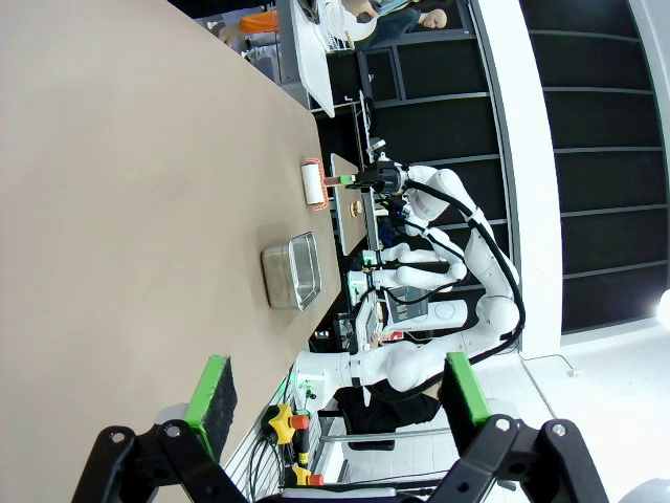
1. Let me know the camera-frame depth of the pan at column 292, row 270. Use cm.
61.7 cm.
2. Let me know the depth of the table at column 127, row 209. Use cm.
31.4 cm.
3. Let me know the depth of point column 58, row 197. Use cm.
23.1 cm.
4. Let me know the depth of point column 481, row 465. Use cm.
8.2 cm.
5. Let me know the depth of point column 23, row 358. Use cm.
18.3 cm.
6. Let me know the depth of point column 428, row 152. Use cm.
378.4 cm.
